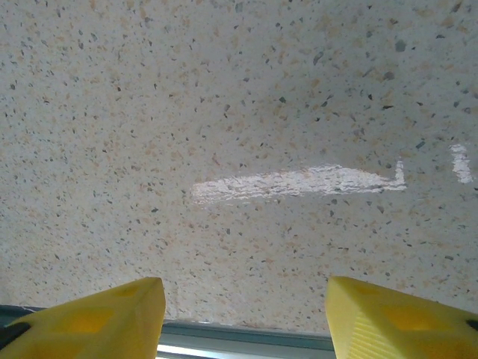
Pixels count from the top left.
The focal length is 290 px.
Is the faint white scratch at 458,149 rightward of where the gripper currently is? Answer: Yes
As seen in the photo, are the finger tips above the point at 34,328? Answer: Yes.
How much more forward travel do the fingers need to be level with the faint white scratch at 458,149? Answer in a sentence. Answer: Only counting the approach direction, the faint white scratch at 458,149 is forward of the fingertip plane by 3.8 centimeters.
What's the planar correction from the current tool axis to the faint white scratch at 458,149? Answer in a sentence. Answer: Aligning the claw with the faint white scratch at 458,149 in the gripper frame takes 8.3 centimeters to the right and 3.4 centimeters up.
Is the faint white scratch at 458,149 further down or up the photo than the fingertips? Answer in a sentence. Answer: In the photo, the faint white scratch at 458,149 appears further up.
